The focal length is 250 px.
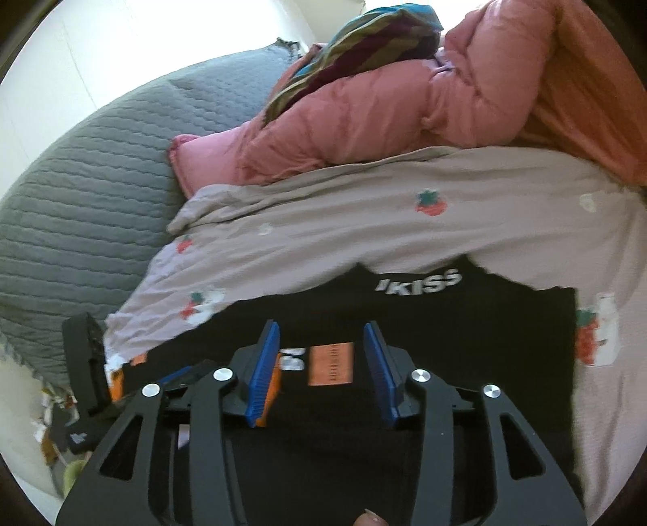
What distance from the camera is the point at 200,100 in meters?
0.756

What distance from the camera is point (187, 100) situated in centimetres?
71.0

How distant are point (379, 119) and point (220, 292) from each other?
418 mm

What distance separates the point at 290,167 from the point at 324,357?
1.277 ft

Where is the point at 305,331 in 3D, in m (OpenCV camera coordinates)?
(-0.019, 0.074, 0.277)

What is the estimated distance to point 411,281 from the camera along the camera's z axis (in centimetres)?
27.1

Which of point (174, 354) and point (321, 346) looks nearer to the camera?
point (321, 346)

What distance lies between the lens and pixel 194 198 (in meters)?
0.617

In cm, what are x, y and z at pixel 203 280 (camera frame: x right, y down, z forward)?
(-22.7, 2.6, 44.0)

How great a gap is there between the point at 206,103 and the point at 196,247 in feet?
2.227

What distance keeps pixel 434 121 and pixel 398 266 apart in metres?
0.283

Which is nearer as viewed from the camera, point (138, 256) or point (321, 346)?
point (321, 346)

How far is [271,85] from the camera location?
3.482 ft

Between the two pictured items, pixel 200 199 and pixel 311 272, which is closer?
pixel 311 272

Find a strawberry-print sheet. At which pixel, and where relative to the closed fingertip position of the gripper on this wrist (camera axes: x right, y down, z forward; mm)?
(364, 219), offset (65, -110, 247)

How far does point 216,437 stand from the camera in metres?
0.049

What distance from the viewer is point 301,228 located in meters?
0.436

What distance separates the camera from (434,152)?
1.232ft
